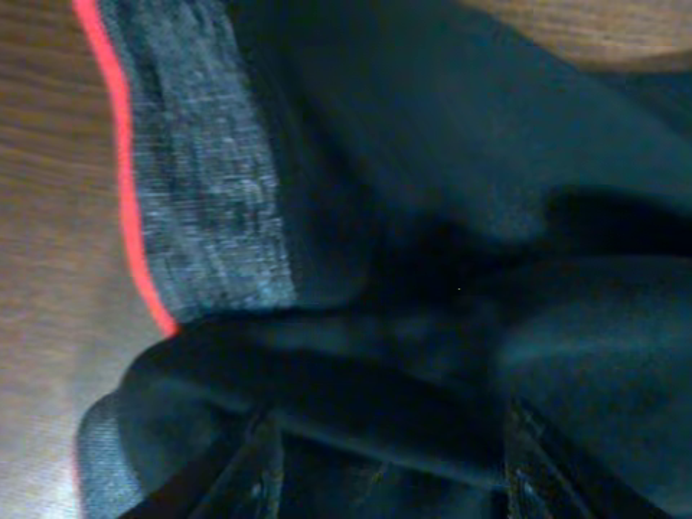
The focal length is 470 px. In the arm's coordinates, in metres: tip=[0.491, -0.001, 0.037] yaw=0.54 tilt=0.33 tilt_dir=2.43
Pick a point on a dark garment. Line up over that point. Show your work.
Dark garment: pixel (467, 228)
Where the gripper would land: (405, 369)
Offset right in the image: about 0.016 m
Offset up in the image: about 0.038 m
Image right, in the arm's axes = (cos(yaw), sin(yaw)) = (cos(0.54), sin(0.54)) = (0.858, 0.514)
Image up, in the arm's axes = (-sin(yaw), cos(yaw)) = (-0.514, 0.858)
Move = offset right * image right + offset up * image up = 0.016 * (0.858, 0.514) + 0.038 * (-0.514, 0.858) = (-0.006, 0.041) m
New position = tip + move = (0.491, -0.001) + (-0.006, 0.041) = (0.485, 0.040) m
Length of the move = sqrt((-0.006)^2 + 0.041^2) = 0.041 m
Lined up before moving (within 0.02 m)? 0.041 >= 0.02, so no
